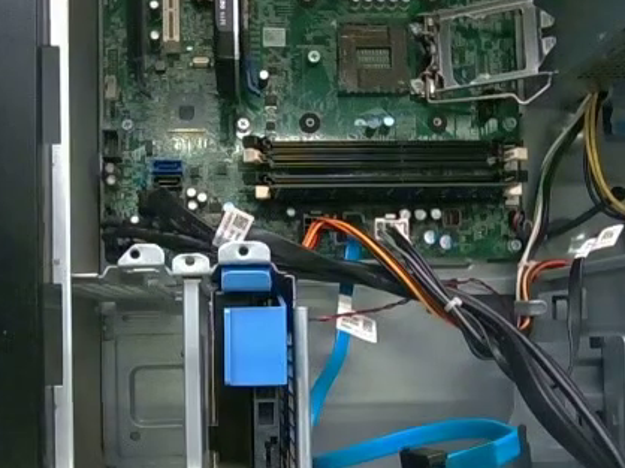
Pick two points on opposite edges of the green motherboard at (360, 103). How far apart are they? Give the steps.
Actual size ≈ 23.9 cm
Opposite edges: (105, 103), (516, 103)
Size in the image = 516 - 105 = 411 px
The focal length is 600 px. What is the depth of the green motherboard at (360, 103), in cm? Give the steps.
Depth = focal length * actual size / size in the image = 600 * 23.9 / 411 = 34.9 cm
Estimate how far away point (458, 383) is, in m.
0.361
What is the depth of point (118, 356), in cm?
35.0
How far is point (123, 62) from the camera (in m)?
0.340
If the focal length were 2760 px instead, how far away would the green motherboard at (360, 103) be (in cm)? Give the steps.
Depth = focal length * actual size / size in the image = 2760 * 23.9 / 411 = 160.5 cm
